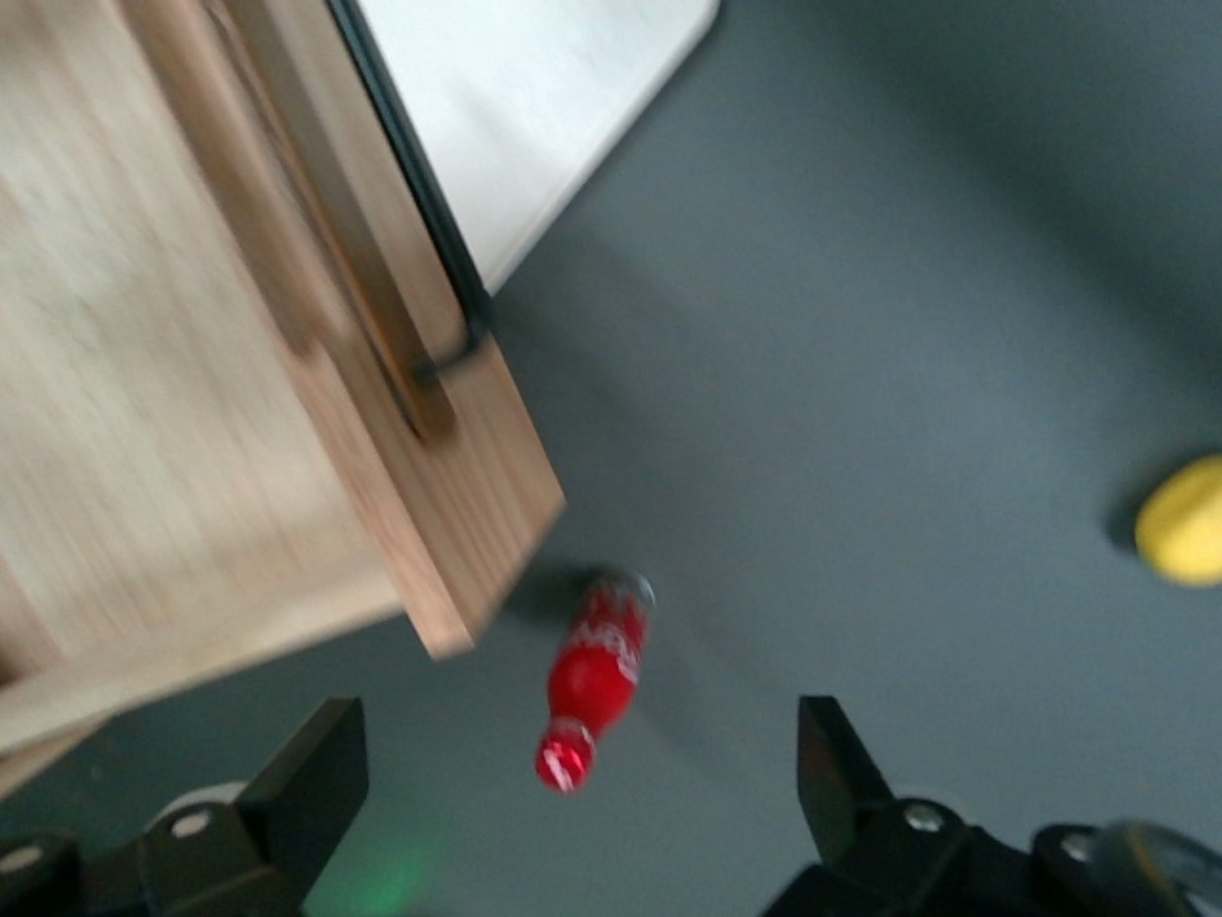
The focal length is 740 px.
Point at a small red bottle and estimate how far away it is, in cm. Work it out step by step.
Position in the image: (594, 677)
Edge pixels: (552, 663), (632, 700)
Size in the image = sqrt((632 - 552)**2 + (700 - 663)**2) = 88 px
Actual size ~ 5.2 cm
Distance = focal length * actual size / size in the image = 740 * 5.2 / 88 = 43.7 cm
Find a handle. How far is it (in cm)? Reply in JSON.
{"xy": [422, 186], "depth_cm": 22.9}
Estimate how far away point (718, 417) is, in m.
0.502
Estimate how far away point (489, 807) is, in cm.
62.5
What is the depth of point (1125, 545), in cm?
48.8
